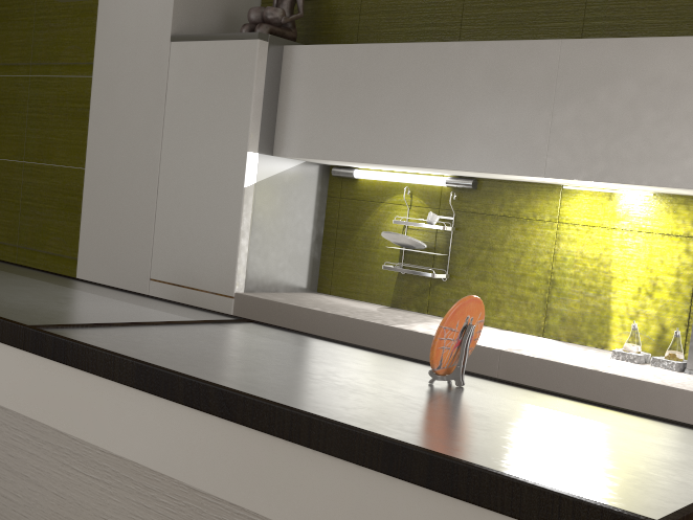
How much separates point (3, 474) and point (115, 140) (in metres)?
1.99

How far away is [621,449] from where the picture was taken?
1495 mm

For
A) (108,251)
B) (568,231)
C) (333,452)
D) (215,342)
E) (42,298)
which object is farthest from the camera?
(108,251)

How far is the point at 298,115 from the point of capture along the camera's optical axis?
3.64 m

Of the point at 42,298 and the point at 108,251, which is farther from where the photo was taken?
the point at 108,251

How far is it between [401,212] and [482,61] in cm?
82

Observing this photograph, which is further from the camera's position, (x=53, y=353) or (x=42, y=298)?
(x=42, y=298)

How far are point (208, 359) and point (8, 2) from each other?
11.5ft

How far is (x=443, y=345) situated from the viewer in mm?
1862

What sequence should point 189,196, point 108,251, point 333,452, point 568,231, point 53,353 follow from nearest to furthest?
1. point 333,452
2. point 53,353
3. point 568,231
4. point 189,196
5. point 108,251

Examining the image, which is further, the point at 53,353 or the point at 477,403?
the point at 53,353

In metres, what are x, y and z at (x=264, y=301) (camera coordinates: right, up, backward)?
(-0.31, -0.16, -3.55)

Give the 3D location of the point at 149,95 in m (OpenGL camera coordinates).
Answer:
(-0.83, 0.69, -4.04)

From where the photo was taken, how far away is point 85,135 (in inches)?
171

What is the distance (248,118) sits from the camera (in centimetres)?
363

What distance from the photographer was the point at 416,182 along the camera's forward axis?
143 inches

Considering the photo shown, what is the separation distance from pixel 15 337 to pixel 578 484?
4.44 ft

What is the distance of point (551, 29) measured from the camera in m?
3.28

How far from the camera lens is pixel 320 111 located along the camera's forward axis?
3559 mm

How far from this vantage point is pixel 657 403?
2497 millimetres

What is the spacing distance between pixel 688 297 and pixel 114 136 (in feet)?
8.40

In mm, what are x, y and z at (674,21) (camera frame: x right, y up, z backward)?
(1064, 775, -2978)

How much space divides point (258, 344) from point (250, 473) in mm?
609
